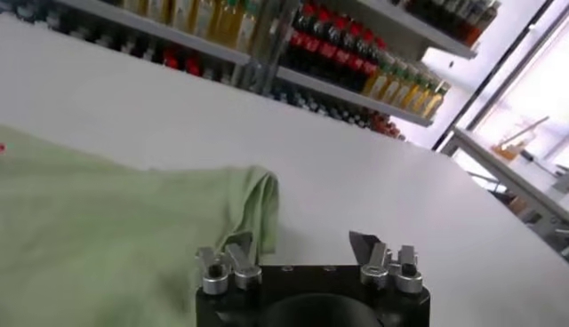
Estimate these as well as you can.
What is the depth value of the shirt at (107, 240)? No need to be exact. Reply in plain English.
Around 229 mm.
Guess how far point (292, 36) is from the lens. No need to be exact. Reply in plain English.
Roughly 1070 mm from the viewpoint.
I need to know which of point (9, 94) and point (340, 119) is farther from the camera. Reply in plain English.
Point (340, 119), it's more distant.
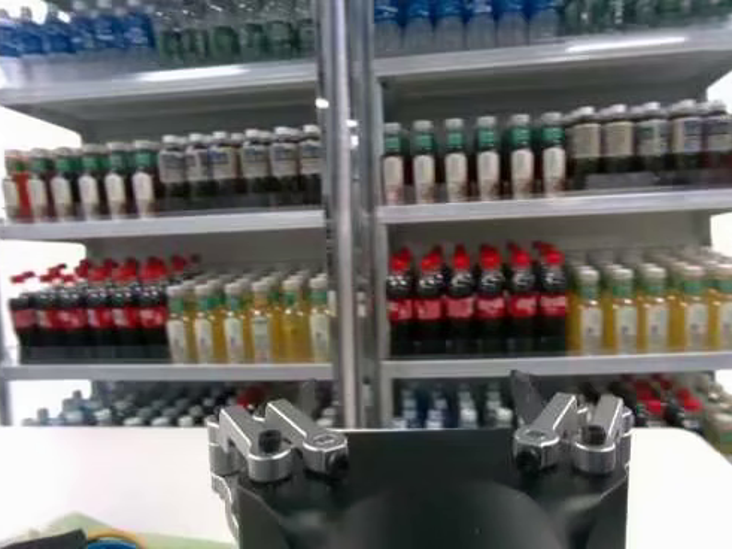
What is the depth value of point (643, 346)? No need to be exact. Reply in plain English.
Around 1035 mm.
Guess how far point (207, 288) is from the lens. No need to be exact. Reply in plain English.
Roughly 1225 mm from the viewpoint.
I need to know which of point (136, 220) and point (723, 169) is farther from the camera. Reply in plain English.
Point (136, 220), it's more distant.
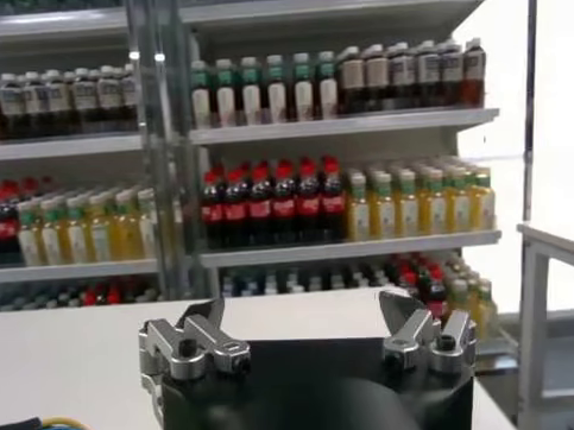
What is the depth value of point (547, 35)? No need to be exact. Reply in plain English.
Around 1452 mm.
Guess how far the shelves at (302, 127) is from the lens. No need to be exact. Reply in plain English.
Roughly 1099 mm from the viewpoint.
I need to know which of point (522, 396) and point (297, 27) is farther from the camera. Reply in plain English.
Point (297, 27), it's more distant.
